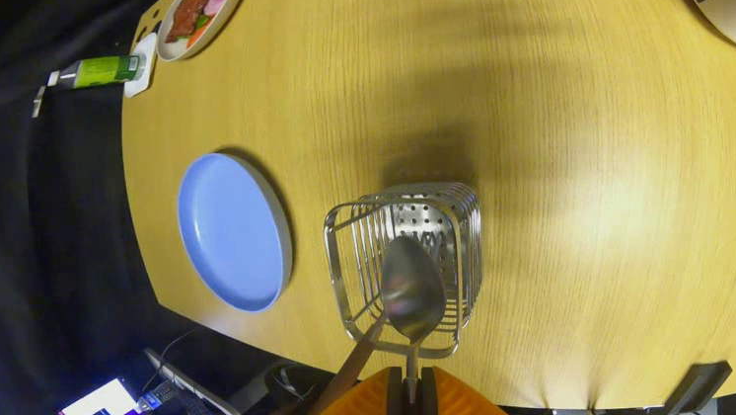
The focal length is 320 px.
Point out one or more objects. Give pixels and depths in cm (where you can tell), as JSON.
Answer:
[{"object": "wooden table", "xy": [615, 174], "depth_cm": 17.0}, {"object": "plate", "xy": [235, 231], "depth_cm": 37.6}, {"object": "holder", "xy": [437, 216]}]

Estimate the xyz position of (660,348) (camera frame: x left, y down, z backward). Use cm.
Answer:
(-24.7, 13.1, -16.4)

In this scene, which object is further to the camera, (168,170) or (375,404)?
(168,170)

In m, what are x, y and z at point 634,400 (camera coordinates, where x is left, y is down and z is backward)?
(-0.262, 0.215, -0.180)

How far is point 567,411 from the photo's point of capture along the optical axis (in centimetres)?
22.4

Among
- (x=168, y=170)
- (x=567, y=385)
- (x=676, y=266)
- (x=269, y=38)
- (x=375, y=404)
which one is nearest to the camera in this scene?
(x=375, y=404)

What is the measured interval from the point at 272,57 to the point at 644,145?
0.345 metres

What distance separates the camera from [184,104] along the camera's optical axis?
0.396 metres

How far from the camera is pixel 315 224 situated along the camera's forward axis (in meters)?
0.319

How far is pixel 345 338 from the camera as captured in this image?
13.44 inches

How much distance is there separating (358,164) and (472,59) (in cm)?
13.6

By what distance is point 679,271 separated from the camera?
0.494ft

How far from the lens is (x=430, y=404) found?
0.298 feet

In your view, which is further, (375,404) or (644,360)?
(644,360)

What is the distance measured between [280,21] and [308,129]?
15.5 centimetres

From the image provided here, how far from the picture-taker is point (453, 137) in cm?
22.8

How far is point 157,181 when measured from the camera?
1.559 ft

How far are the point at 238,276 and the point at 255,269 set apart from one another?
0.040 m
